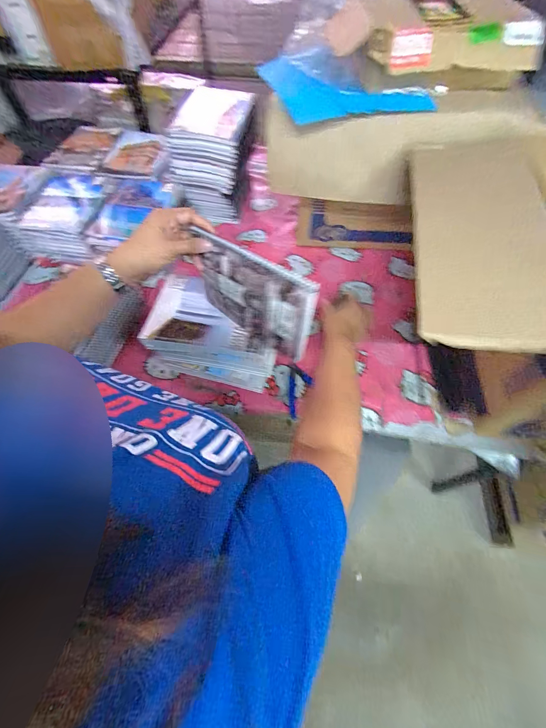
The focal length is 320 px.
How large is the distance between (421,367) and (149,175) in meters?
0.777

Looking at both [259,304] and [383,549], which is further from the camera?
[383,549]

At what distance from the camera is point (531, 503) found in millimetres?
842

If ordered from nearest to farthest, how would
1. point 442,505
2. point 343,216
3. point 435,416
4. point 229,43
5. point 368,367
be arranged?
point 435,416, point 368,367, point 343,216, point 442,505, point 229,43

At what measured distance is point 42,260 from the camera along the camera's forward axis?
2.596 feet

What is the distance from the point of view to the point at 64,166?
819mm

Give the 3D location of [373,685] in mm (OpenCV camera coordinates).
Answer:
(310, 970, 983)

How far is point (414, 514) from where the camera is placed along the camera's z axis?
1.126 meters

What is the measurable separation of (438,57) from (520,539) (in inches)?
51.16

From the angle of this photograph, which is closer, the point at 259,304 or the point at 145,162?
the point at 259,304

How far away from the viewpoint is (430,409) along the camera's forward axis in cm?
58.4

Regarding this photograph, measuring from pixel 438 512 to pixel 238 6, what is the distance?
229.5cm

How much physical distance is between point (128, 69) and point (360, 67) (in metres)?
0.771

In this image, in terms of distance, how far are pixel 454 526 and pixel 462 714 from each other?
19.12 inches

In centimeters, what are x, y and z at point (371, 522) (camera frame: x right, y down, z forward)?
(36.5, 57.0, 115.5)

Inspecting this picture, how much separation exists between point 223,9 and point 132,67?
3.077 feet

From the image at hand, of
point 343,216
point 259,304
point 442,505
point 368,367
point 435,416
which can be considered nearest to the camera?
point 259,304

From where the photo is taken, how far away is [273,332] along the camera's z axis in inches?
18.66

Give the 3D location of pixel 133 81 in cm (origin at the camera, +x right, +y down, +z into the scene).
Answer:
(-41.5, -85.4, 93.3)

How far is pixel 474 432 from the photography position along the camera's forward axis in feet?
1.805

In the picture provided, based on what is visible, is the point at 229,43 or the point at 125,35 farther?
the point at 229,43

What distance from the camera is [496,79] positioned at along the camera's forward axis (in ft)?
1.692

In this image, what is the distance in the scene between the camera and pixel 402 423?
0.576m
